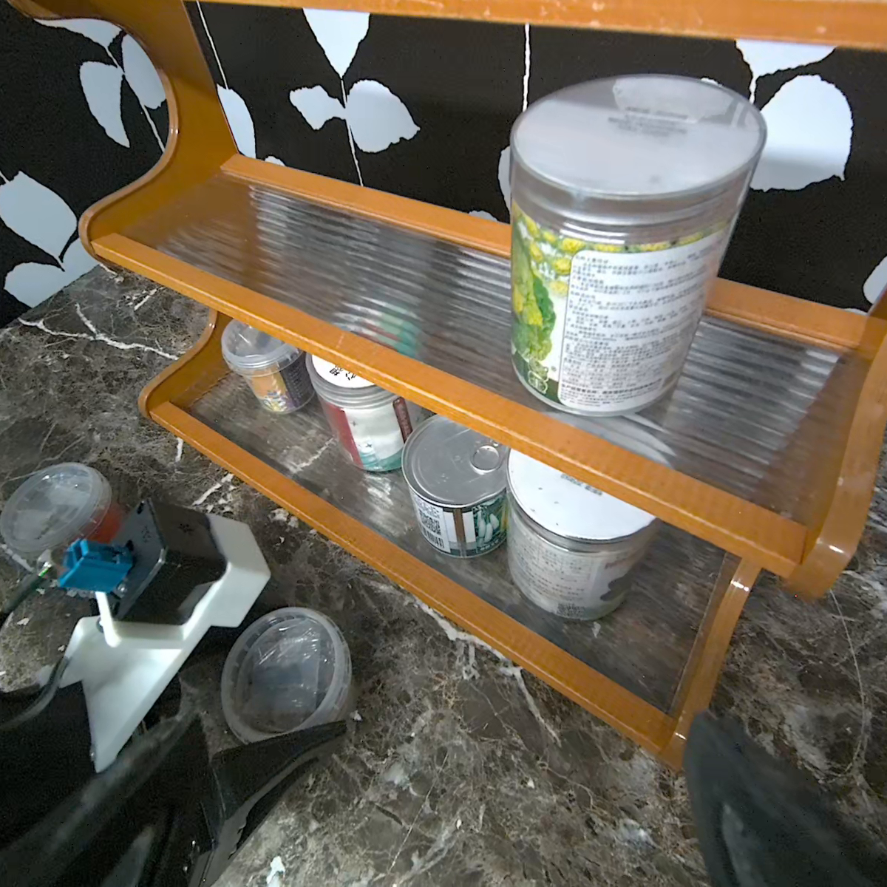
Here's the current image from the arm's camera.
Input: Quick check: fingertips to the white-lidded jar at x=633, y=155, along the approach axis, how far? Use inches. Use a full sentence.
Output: The remaining forward travel before the fingers are even with the white-lidded jar at x=633, y=155 is 4.9 inches.
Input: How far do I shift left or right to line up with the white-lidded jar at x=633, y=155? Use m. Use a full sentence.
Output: Measured left/right from the fingertips, the white-lidded jar at x=633, y=155 sits 0.063 metres to the right.
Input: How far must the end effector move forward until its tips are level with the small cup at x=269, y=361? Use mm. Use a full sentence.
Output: To be level with the small cup at x=269, y=361, the gripper must still advance 324 millimetres.
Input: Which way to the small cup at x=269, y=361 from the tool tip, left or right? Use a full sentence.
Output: In this image, the small cup at x=269, y=361 sits on the gripper's left.
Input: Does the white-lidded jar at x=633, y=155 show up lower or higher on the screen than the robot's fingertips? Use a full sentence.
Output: In the photo, the white-lidded jar at x=633, y=155 appears higher than the robot's fingertips.
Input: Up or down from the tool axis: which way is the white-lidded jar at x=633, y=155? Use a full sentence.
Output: For pointing at the white-lidded jar at x=633, y=155, the required vertical shift in the gripper's own frame is up.
